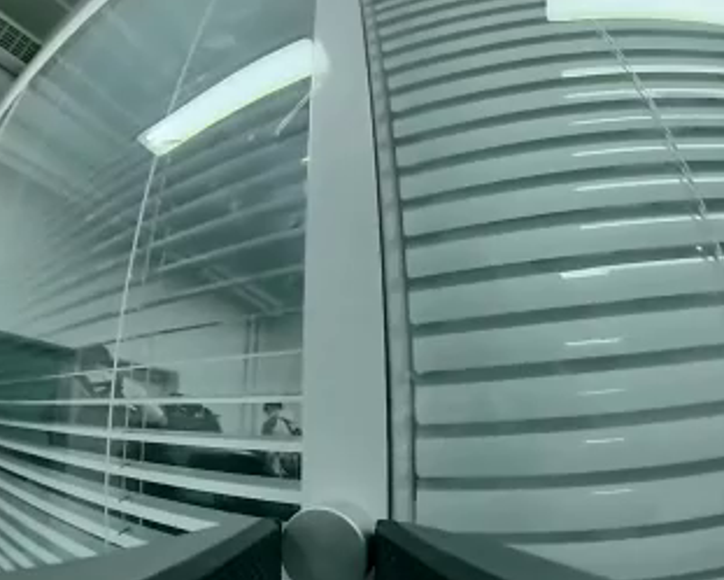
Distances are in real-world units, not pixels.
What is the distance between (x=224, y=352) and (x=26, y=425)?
270mm

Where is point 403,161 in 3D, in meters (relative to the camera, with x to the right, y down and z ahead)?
(0.021, -0.066, 0.180)

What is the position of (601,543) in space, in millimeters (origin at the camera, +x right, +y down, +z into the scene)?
(99, 95, 102)

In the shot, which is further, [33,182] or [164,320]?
[33,182]

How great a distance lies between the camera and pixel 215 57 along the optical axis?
0.313m

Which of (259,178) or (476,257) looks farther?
(259,178)

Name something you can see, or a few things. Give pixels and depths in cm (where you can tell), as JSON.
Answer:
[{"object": "post", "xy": [348, 243], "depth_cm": 14.4}, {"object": "slats", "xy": [685, 313]}]

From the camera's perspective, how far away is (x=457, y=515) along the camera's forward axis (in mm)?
116

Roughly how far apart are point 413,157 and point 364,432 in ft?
0.445

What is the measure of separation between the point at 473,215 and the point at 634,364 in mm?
92

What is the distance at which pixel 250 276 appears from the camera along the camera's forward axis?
0.668 feet

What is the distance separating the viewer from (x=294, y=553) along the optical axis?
9.5 cm

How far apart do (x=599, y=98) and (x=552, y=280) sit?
0.111 metres

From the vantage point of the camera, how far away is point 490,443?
0.121m

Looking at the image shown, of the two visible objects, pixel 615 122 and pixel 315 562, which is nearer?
pixel 315 562

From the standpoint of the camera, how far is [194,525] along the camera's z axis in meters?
0.154

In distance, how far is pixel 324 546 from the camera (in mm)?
95

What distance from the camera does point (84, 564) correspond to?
0.050 meters
